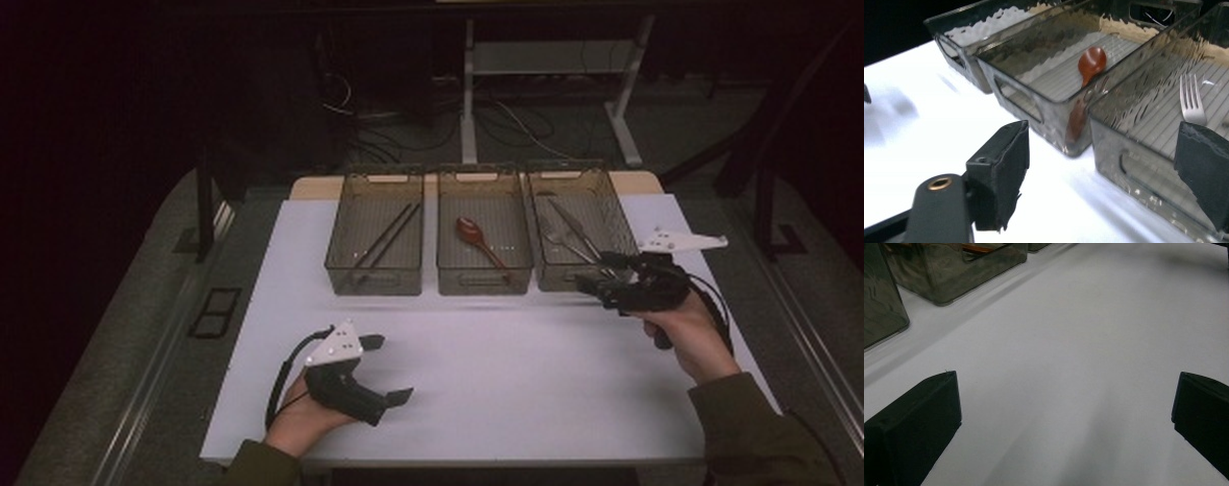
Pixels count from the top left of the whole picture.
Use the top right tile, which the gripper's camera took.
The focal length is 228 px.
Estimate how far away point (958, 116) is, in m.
0.304
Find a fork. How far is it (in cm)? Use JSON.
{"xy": [1190, 99], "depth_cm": 26.8}
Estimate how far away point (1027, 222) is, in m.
0.190
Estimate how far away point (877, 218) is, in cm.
21.2
